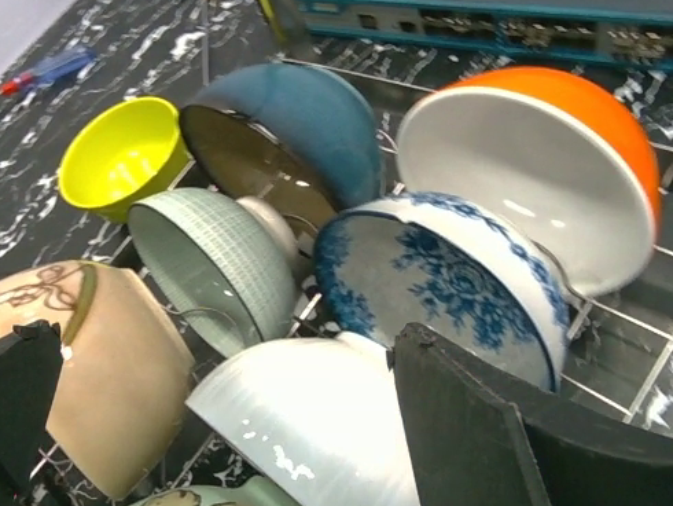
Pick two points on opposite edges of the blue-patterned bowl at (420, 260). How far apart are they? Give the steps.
True size ~ 10.8 cm
Edge pixels: (316, 241), (567, 311)
Apparent size = sqrt((567 - 316)**2 + (311 - 241)**2) = 261 px
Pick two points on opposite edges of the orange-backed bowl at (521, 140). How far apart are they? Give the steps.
True size ~ 10.4 cm
Edge pixels: (432, 94), (657, 232)
Apparent size = sqrt((657 - 432)**2 + (232 - 94)**2) = 264 px
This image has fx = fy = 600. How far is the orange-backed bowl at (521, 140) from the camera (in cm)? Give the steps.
Distance = focal length * true size / apparent size = 600 * 10.4 / 264 = 23.6 cm
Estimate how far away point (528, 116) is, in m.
0.241
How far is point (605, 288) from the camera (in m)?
0.263
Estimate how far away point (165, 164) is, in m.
0.447
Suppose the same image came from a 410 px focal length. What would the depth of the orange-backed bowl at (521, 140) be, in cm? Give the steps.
Distance = focal length * true size / apparent size = 410 * 10.4 / 264 = 16.2 cm
